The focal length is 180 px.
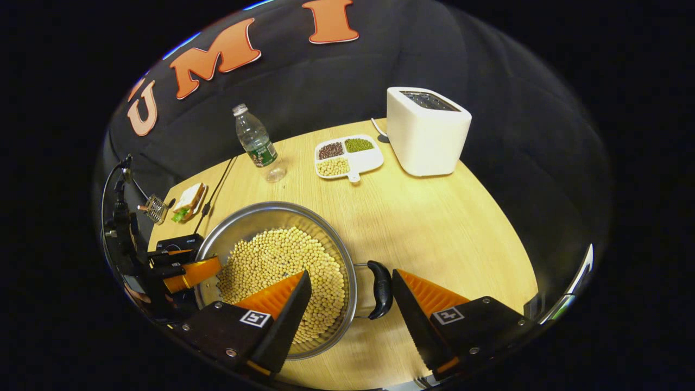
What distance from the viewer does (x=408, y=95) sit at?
1.001ft

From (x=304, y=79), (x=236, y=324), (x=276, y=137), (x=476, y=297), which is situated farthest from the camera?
(x=276, y=137)

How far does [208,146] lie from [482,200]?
929mm

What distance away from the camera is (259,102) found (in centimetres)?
47.2

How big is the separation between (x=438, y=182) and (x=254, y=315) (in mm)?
373

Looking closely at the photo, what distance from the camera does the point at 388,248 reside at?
26.3 centimetres

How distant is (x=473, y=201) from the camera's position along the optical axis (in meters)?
0.278

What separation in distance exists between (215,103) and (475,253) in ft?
2.891

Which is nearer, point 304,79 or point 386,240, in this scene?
point 386,240

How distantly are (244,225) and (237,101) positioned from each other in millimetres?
547

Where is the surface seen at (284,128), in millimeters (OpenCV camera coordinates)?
(-228, -368, 594)

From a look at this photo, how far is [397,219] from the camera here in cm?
29.3

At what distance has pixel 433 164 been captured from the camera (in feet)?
0.998

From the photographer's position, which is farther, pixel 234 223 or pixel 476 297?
pixel 234 223

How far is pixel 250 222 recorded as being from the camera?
271 mm

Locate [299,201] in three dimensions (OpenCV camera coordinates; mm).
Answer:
(-89, -27, 355)

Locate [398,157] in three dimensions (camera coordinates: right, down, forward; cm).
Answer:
(11.7, -13.4, 35.2)

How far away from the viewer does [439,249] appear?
9.57 inches

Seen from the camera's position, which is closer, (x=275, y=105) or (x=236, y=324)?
(x=236, y=324)

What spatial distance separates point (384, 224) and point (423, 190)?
113 mm

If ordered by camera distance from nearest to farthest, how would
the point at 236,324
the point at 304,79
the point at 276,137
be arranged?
the point at 236,324, the point at 304,79, the point at 276,137

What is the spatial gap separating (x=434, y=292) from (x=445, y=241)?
0.581ft

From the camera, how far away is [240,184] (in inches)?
16.90
